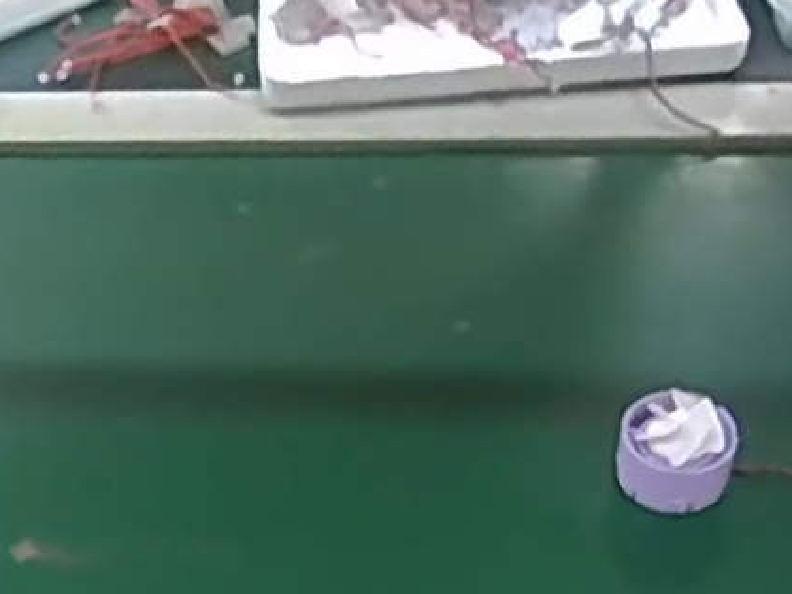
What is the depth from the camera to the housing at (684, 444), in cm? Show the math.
Edge pixels: (676, 388), (676, 514)
True span across the line of sight ~ 5.4 cm
Span in pixels = 514 - 388 = 126 px
Focal length ~ 1290 px
Distance = focal length * true span / span in pixels = 1290 * 5.4 / 126 = 55.3 cm
